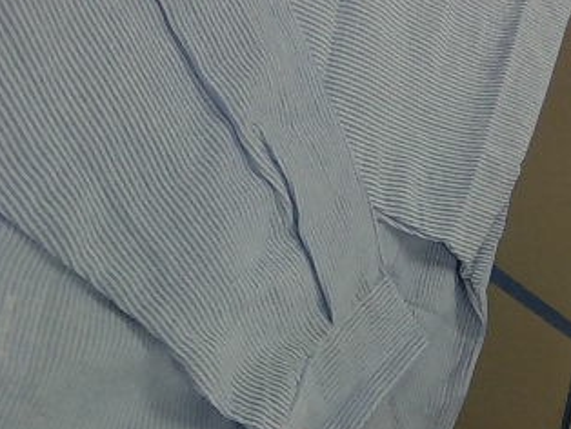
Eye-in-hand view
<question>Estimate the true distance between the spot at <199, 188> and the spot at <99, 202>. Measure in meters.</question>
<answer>0.044 m</answer>
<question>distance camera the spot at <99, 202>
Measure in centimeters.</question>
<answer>29.1 cm</answer>
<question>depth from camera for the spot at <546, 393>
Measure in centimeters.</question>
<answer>53.9 cm</answer>
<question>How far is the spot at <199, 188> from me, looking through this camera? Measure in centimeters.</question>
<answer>32.1 cm</answer>
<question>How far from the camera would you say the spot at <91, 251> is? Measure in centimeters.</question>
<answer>28.9 cm</answer>
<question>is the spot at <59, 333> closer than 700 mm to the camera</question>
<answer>yes</answer>
